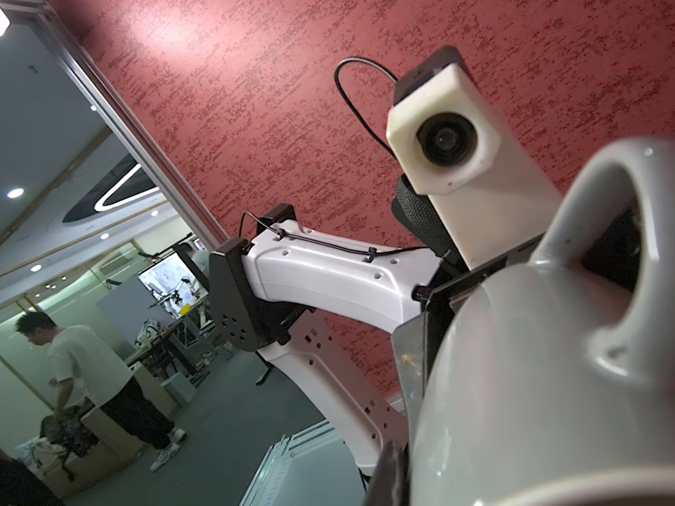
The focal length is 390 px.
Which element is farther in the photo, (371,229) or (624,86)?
(371,229)

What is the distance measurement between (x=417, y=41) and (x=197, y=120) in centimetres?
41.3

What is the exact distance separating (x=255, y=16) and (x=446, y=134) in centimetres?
63.3

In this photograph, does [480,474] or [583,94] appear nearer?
[480,474]

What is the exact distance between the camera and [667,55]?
48.3 centimetres

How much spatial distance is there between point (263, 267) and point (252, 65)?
0.44 meters

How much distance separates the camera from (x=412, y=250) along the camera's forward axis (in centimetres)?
33.0

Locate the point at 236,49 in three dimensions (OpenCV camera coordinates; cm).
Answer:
(-16.0, -31.6, 68.8)

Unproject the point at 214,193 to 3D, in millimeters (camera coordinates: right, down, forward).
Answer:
(-224, -108, 809)

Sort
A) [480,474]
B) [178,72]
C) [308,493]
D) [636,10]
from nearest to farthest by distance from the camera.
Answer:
[480,474], [636,10], [178,72], [308,493]

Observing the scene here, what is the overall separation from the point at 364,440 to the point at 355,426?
19 mm

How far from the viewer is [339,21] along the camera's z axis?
0.62 meters

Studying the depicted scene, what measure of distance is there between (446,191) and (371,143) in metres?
0.56

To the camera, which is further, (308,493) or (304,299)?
(308,493)

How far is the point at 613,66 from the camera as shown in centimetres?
51.1

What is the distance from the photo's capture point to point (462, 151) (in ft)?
0.44

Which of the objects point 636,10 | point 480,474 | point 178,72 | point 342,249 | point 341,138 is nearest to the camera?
point 480,474

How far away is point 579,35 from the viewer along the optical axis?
0.51 m

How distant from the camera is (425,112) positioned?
12.8 centimetres

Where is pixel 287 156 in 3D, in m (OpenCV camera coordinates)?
(-0.083, -0.163, 0.733)

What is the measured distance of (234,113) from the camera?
0.73 metres

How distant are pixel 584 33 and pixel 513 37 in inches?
4.00

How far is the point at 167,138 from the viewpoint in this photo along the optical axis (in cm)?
79.3
